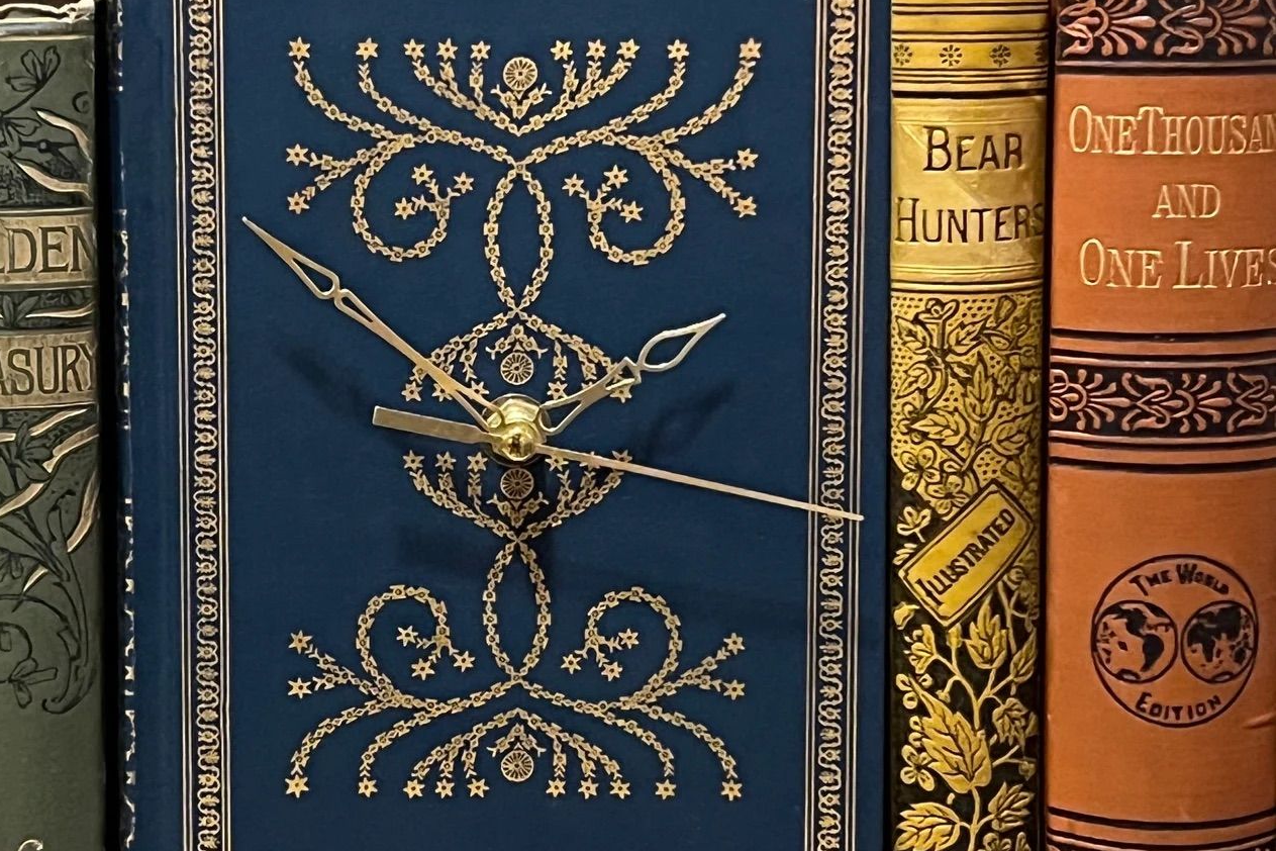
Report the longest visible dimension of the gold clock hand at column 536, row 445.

94 millimeters.

